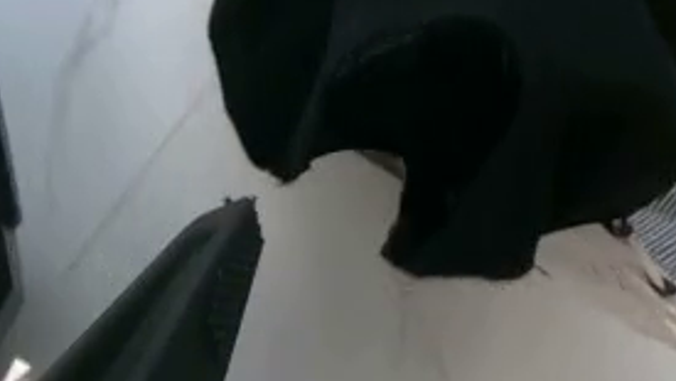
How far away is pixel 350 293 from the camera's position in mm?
742

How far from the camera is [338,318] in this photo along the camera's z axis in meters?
0.739

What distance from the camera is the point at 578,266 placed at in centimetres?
37.0

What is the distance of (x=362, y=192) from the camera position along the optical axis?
0.742 meters

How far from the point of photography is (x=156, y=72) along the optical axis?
0.707m

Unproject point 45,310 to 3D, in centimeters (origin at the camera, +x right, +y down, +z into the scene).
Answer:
(-22.8, 9.8, 69.1)

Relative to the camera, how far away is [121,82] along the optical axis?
2.302 feet

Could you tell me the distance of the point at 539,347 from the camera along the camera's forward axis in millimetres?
781

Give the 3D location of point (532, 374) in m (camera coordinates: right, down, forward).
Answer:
(0.198, 0.187, 0.780)

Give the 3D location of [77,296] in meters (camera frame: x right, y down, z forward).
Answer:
(-0.205, 0.087, 0.696)

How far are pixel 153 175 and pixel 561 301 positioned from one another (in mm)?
403

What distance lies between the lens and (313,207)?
0.734 meters

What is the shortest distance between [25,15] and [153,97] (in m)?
0.109

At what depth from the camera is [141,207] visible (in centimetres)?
70.5
